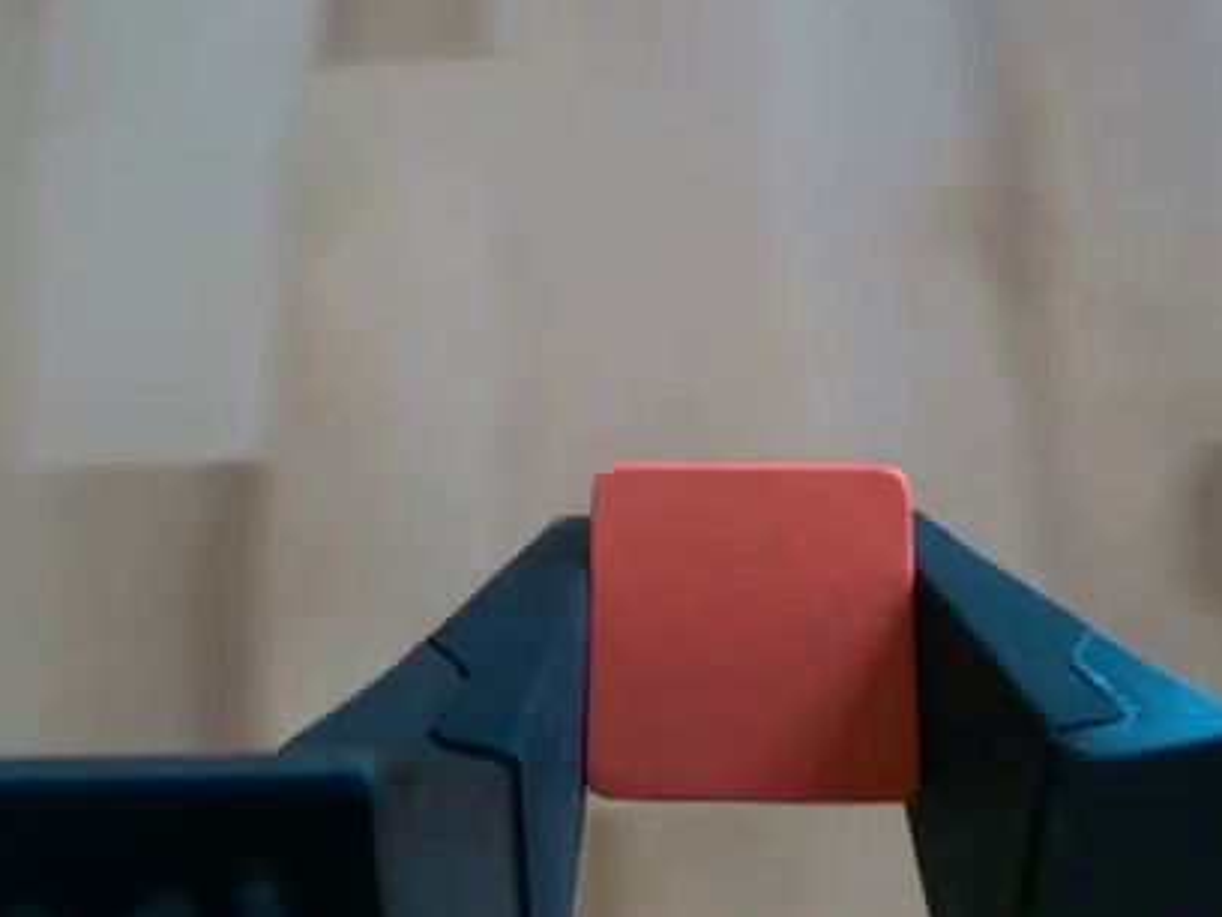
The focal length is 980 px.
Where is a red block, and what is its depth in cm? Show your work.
Position in the image: (750, 570)
Endpoints: (753, 468), (753, 798)
Apparent size = 798 − 468 = 330 px
True size ≈ 2.8 cm
Distance = focal length × true size ÷ apparent size = 980 × 2.8 ÷ 330 = 8.3 cm
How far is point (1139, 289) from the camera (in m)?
0.156
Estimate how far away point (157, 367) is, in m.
0.163
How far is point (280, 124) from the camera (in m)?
0.169
